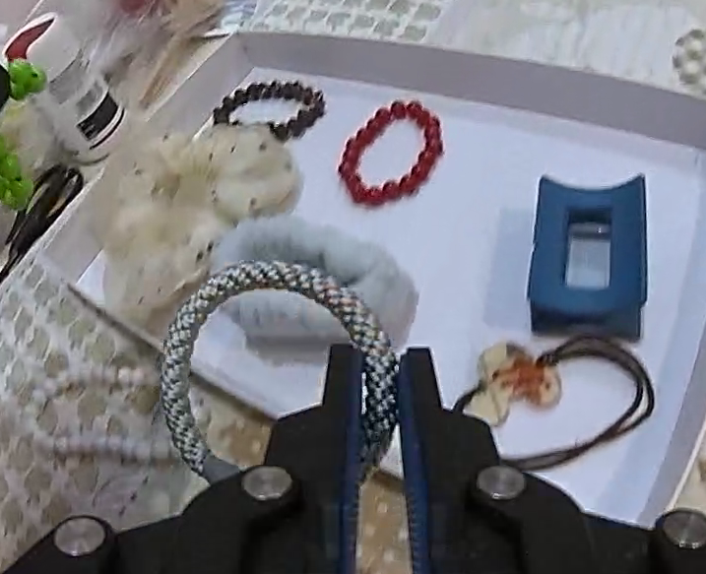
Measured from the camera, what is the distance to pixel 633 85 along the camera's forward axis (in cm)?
26.4

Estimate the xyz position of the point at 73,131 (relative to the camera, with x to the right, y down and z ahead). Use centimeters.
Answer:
(-20.4, -10.7, 39.3)

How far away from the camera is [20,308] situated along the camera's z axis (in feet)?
1.14

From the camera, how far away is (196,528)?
0.07 meters

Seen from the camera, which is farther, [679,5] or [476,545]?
[679,5]

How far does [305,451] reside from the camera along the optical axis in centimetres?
9.1

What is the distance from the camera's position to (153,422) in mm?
281

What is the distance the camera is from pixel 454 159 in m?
0.31

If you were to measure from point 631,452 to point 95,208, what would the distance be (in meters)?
0.32

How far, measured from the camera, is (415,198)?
30.3 centimetres

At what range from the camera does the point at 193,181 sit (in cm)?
31.9

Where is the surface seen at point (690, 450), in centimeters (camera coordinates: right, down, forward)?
(11.1, 5.8, 17.4)

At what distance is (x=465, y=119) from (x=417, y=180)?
2.10 inches

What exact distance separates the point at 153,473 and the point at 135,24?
354 mm

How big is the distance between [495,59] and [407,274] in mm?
134

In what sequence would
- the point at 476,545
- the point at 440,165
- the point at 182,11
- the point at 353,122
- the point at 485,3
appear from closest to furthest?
the point at 476,545 < the point at 440,165 < the point at 353,122 < the point at 485,3 < the point at 182,11

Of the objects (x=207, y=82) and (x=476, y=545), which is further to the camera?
(x=207, y=82)

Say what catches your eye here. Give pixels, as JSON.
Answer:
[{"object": "red bracelet", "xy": [391, 149]}, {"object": "braided bangle", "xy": [199, 353]}]
